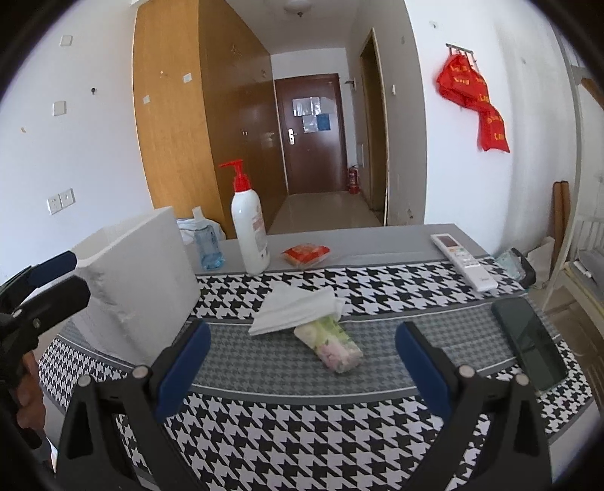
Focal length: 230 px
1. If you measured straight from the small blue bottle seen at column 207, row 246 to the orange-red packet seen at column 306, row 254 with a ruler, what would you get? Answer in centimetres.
19.4 cm
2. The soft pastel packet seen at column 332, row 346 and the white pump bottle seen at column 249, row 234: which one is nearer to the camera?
the soft pastel packet
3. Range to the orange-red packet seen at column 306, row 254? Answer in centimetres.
40.5 cm
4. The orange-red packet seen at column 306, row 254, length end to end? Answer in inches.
3.3 in
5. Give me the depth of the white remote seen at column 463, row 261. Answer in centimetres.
33.0 cm
